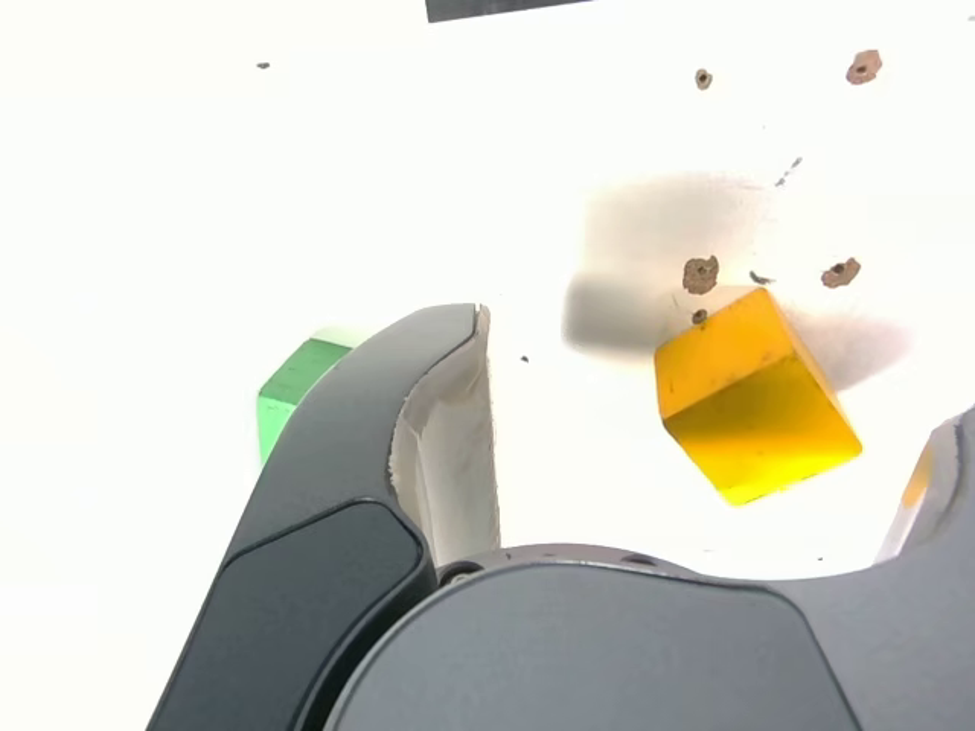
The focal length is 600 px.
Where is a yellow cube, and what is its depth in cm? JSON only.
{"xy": [750, 407], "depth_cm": 16.0}
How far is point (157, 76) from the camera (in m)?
0.184
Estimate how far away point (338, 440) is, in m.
0.083
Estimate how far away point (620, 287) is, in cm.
18.9
